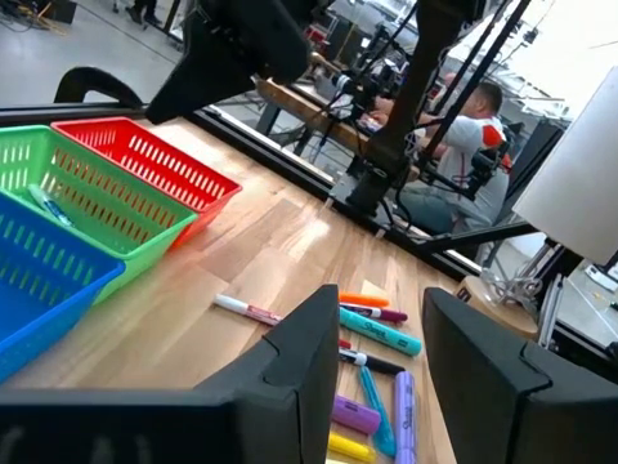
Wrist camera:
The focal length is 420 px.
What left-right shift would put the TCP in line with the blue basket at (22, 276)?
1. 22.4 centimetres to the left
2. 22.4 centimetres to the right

1

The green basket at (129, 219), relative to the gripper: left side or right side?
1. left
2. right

1

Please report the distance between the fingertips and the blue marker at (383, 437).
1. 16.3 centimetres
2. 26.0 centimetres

2

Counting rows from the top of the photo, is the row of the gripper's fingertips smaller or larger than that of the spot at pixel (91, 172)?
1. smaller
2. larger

2

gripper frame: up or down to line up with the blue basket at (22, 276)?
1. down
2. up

1

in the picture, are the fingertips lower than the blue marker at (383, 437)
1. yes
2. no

2

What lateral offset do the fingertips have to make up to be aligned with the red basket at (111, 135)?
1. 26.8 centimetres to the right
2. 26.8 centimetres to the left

2

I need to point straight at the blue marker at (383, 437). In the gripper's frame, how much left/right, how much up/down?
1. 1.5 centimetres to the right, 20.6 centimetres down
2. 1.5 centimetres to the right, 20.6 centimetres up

1

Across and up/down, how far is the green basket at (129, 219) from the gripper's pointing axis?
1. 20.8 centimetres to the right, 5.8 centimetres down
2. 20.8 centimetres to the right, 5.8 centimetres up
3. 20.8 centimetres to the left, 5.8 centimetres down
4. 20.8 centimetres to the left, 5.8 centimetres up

3

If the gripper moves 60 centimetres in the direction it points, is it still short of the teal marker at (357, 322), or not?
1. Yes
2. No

2

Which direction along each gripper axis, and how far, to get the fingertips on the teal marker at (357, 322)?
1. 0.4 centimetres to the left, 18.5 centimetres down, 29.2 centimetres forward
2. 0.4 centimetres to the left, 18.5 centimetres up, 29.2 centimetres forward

1

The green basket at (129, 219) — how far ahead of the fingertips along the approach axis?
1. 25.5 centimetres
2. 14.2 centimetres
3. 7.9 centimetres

1

